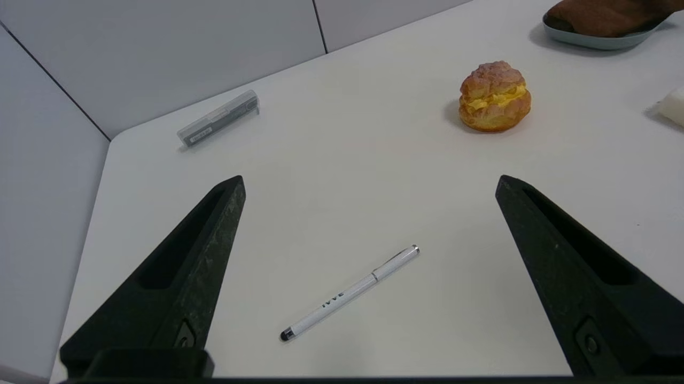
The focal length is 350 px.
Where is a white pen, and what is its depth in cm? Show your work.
Location: (407, 255)
Edge pixels: (281, 339), (418, 247)
Size in the image = √((418 − 281)² + (339 − 247)²) = 165 px
True size ≈ 14.0 cm
Distance = focal length × true size ÷ size in the image = 350 × 14.0 ÷ 165 = 29.7 cm
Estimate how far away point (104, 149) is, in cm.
56.2
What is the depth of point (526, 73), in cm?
44.5
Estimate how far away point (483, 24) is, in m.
0.56
